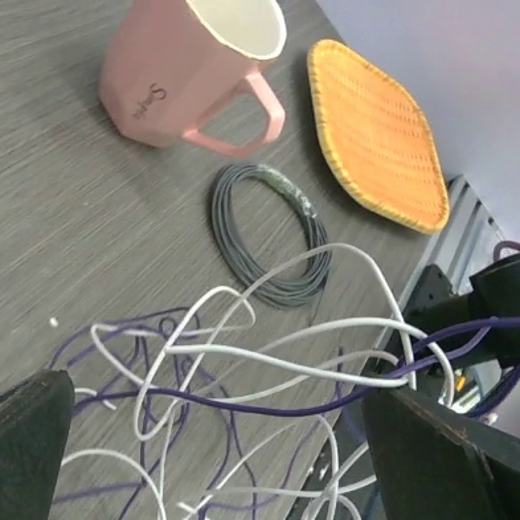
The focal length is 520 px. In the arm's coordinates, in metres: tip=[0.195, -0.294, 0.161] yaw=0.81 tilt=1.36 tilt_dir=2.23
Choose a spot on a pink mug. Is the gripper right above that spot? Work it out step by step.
Pink mug: pixel (188, 73)
Where the gripper would land: (46, 461)
Error right in the picture ~ 0.021 m
Error up in the picture ~ 0.202 m
Picture right, in the arm's axes = (cos(yaw), sin(yaw)) = (cos(0.81), sin(0.81)) = (0.689, 0.724)
Picture up, in the arm's axes = (-sin(yaw), cos(yaw)) = (-0.724, 0.689)
Move = error right * picture right + error up * picture up = 0.021 * (0.689, 0.724) + 0.202 * (-0.724, 0.689) = (-0.132, 0.154) m
New position = tip + move = (0.195, -0.294) + (-0.132, 0.154) = (0.063, -0.140) m
Distance to move = sqrt((-0.132)**2 + 0.154**2) = 0.203 m
Lined up (within 0.02 m)? 0.203 >= 0.02, so no
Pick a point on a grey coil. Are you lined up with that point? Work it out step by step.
Grey coil: pixel (266, 232)
Where the gripper would land: (46, 461)
Error right in the picture ~ 0.146 m
Error up in the picture ~ 0.193 m
Picture right, in the arm's axes = (cos(yaw), sin(yaw)) = (cos(0.81), sin(0.81)) = (0.689, 0.724)
Picture up, in the arm's axes = (-sin(yaw), cos(yaw)) = (-0.724, 0.689)
Move = error right * picture right + error up * picture up = 0.146 * (0.689, 0.724) + 0.193 * (-0.724, 0.689) = (-0.039, 0.239) m
New position = tip + move = (0.195, -0.294) + (-0.039, 0.239) = (0.156, -0.055) m
Distance to move = sqrt((-0.039)**2 + 0.239**2) = 0.242 m
Lined up (within 0.02 m)? 0.242 >= 0.02, so no
